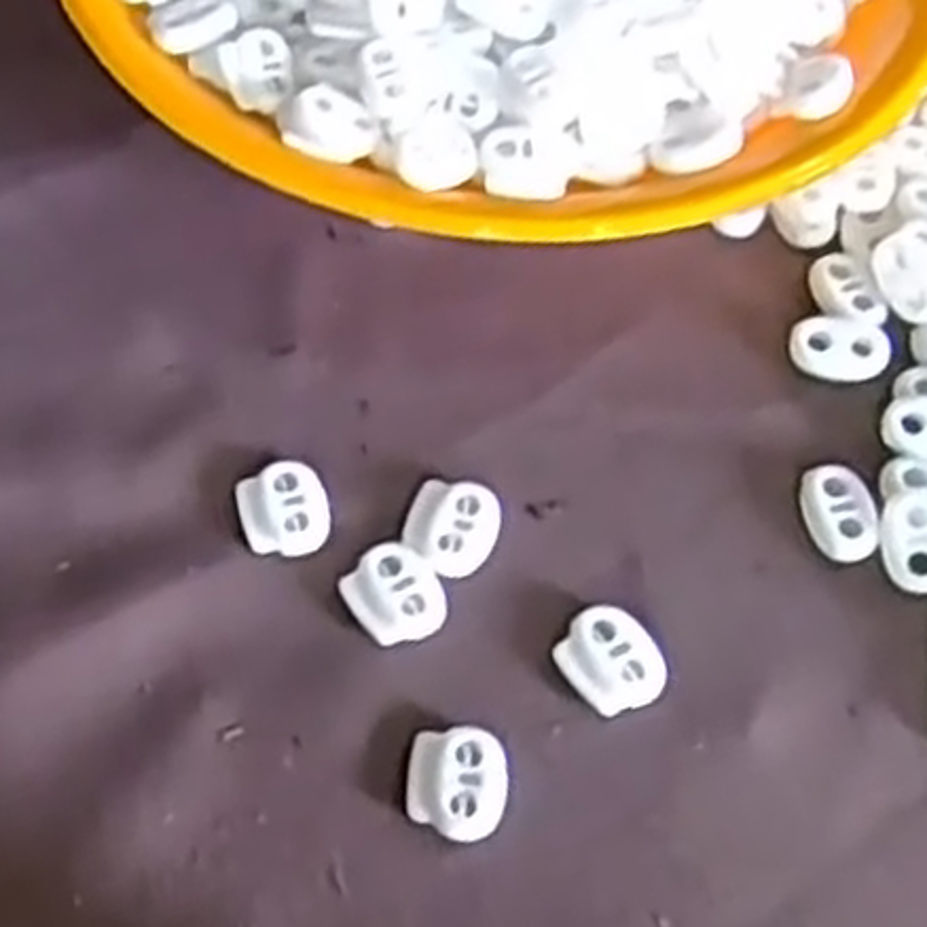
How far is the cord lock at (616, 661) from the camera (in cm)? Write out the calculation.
Opposite edges: (576, 613), (652, 703)
Actual size ~ 2.4 cm
Apparent size = sqrt((652 - 576)**2 + (703 - 613)**2) = 118 px
Focal length ~ 1530 px
Depth = focal length * actual size / apparent size = 1530 * 2.4 / 118 = 31.1 cm
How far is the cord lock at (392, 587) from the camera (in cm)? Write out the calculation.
Opposite edges: (364, 553), (426, 639)
Actual size ~ 2.3 cm
Apparent size = sqrt((426 - 364)**2 + (639 - 553)**2) = 106 px
Depth = focal length * actual size / apparent size = 1530 * 2.3 / 106 = 33.2 cm
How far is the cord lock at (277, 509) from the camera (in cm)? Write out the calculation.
Opposite edges: (284, 459), (284, 559)
Actual size ~ 2.2 cm
Apparent size = 559 - 459 = 100 px
Depth = focal length * actual size / apparent size = 1530 * 2.2 / 100 = 33.7 cm
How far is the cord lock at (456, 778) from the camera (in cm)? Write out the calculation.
Opposite edges: (456, 726), (456, 843)
Actual size ~ 2.3 cm
Apparent size = 843 - 726 = 117 px
Depth = focal length * actual size / apparent size = 1530 * 2.3 / 117 = 30.1 cm
